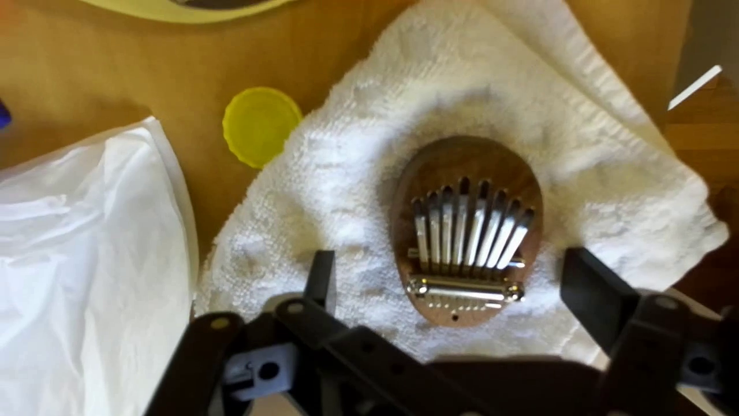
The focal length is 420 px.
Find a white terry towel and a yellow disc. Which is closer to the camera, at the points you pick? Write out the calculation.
White terry towel: at (486, 68), depth ≈ 13.6 cm
Yellow disc: at (262, 117), depth ≈ 16.6 cm
Depths: 13.6 < 16.6
Answer: white terry towel
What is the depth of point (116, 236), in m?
0.176
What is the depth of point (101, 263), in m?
0.182
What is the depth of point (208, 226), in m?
0.185
